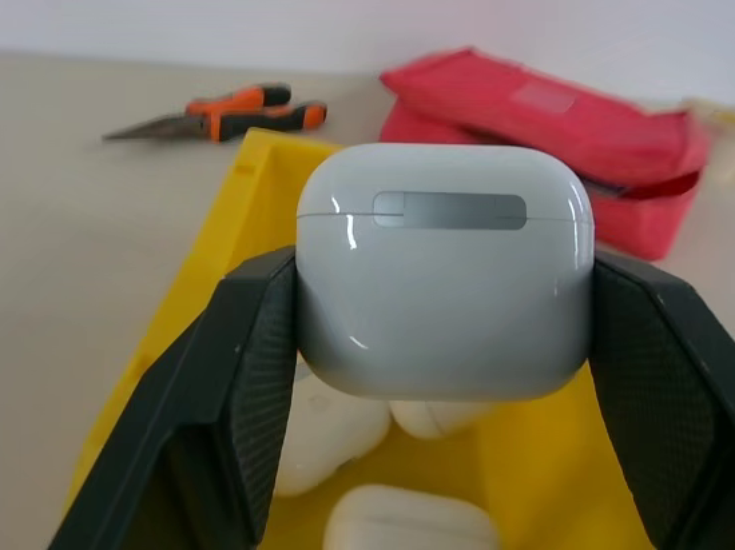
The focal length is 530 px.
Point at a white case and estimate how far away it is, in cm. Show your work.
Location: (447, 255)
Opposite edges: (298, 269), (590, 276)
Size in pixels = sqrt((590 - 298)^2 + (276 - 269)^2) = 292 px
Physical size ≈ 4.9 cm
Distance from the camera = focal length * physical size / size in pixels = 530 * 4.9 / 292 = 8.9 cm
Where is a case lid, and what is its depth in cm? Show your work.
Location: (417, 186)
Opposite edges: (308, 182), (583, 189)
Size in pixels = sqrt((583 - 308)^2 + (189 - 182)^2) = 275 px
Physical size ≈ 4.6 cm
Distance from the camera = focal length * physical size / size in pixels = 530 * 4.6 / 275 = 8.9 cm
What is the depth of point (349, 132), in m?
0.466
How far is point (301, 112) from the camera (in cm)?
44.0
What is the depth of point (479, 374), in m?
0.085
